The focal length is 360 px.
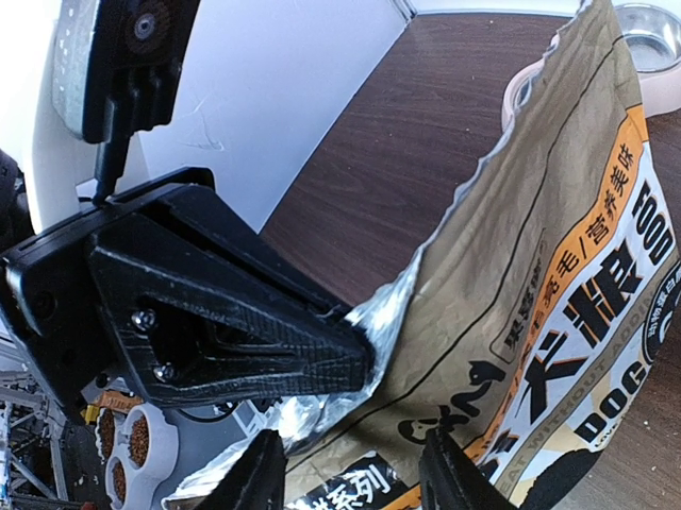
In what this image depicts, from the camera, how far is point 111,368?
10.4 cm

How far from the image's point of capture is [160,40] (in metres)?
0.081

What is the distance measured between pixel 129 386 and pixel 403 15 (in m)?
0.846

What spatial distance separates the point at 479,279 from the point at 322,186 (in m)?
0.515

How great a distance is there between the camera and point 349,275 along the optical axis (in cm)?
48.5

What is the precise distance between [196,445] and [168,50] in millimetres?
620

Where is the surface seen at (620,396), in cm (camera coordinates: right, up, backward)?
(15.4, -8.1, -15.0)

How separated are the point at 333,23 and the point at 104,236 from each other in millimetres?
692

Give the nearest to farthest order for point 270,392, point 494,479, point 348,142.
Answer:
point 270,392
point 494,479
point 348,142

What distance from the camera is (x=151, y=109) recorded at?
92mm

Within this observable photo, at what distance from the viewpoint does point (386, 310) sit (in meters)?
0.091

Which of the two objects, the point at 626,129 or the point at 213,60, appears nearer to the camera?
the point at 626,129

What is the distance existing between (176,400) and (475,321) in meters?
0.097

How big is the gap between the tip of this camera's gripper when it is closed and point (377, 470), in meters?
0.027

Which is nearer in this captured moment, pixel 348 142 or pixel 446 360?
pixel 446 360

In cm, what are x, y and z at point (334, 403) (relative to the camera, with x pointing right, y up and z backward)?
(-0.3, -4.6, -10.5)

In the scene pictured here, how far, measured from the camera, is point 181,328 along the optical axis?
0.338 feet

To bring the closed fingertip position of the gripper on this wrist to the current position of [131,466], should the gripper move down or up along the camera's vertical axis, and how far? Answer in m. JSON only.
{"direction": "down", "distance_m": 0.359}

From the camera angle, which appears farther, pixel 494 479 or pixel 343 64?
pixel 343 64

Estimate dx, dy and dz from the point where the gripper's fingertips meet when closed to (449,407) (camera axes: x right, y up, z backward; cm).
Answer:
(3.0, 0.7, -0.9)

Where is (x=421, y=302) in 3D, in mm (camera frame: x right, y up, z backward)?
(20, -13, -92)

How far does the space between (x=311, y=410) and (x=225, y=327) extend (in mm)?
39

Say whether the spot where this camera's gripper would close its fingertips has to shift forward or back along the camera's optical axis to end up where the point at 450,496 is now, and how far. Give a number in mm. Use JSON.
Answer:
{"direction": "back", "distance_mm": 28}

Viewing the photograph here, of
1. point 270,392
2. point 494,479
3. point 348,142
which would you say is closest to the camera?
point 270,392

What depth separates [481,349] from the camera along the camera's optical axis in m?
0.098

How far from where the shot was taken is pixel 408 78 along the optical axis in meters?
0.587

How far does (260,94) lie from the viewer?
0.586 meters
